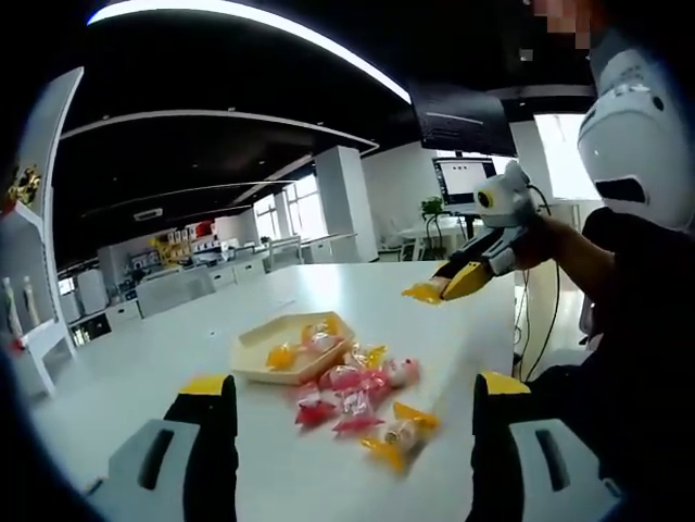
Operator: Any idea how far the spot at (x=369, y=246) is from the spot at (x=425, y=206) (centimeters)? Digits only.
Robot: 185.7
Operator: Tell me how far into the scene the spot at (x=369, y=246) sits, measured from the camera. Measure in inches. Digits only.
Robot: 176.6
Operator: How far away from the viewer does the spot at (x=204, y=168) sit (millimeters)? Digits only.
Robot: 3411
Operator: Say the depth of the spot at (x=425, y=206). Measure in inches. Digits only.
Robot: 109.2
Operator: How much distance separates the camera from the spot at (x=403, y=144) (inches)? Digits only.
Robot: 177.2
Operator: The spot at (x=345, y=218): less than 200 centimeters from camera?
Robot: nope
